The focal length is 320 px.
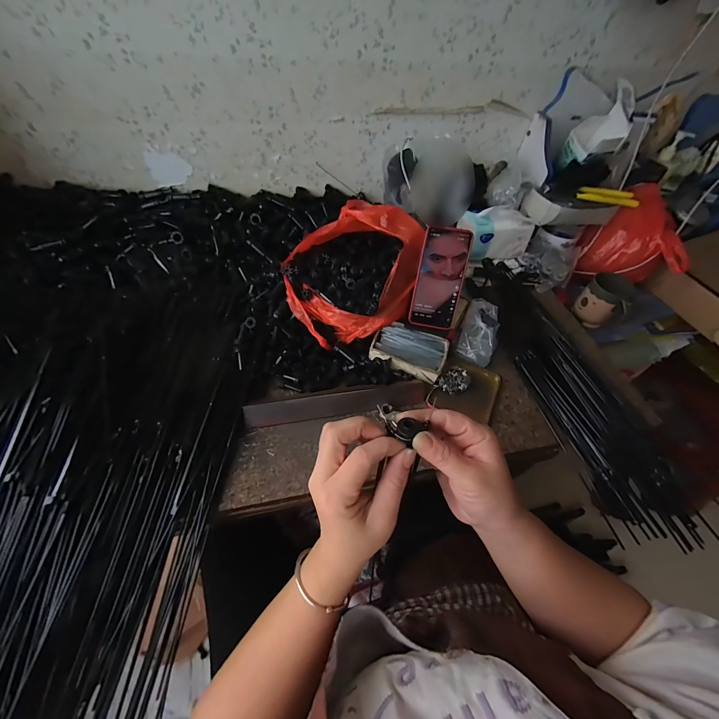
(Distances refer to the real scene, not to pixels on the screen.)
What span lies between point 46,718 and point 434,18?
1076 mm

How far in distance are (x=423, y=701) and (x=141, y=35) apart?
897 mm

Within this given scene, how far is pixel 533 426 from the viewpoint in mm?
529

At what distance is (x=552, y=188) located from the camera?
747 millimetres

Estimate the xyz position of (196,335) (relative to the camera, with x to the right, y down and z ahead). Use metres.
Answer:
(-0.275, -0.041, 0.543)

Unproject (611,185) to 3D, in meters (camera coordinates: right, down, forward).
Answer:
(0.610, -0.421, 0.780)

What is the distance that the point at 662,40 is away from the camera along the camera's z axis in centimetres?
69.8

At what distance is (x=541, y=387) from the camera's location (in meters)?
0.57

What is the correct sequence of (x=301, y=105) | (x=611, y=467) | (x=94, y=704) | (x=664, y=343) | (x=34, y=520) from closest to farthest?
(x=94, y=704), (x=34, y=520), (x=611, y=467), (x=301, y=105), (x=664, y=343)

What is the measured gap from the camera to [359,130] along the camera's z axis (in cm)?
69.6

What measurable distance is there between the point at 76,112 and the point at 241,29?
1.079ft

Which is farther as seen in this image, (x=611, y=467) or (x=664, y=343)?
(x=664, y=343)

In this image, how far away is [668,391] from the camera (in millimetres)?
1255

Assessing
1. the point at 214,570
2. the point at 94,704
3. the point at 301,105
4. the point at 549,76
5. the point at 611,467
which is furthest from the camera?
the point at 549,76

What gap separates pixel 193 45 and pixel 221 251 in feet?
1.07

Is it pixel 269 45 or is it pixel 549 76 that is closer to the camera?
pixel 269 45

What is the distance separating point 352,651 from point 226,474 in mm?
262

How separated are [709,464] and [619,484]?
44.29 inches

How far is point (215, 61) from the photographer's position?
556mm

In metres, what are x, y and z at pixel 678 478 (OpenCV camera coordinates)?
(1.285, 0.480, 1.298)

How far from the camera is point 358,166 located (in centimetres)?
76.3

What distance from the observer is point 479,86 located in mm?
685

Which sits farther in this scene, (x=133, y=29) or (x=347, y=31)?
(x=347, y=31)
